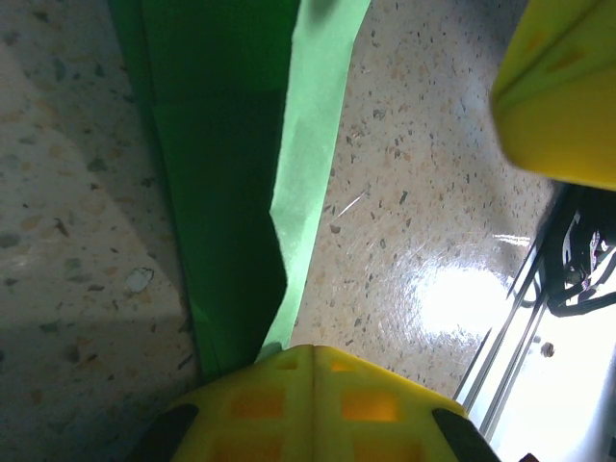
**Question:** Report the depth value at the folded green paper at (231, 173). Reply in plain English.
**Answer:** 0.073 m, roughly.

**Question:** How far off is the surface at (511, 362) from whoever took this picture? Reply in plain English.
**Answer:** Around 0.214 m.

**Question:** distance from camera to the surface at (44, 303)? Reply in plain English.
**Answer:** It's roughly 0.057 m from the lens.

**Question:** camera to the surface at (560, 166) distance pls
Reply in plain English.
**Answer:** Roughly 0.066 m from the viewpoint.

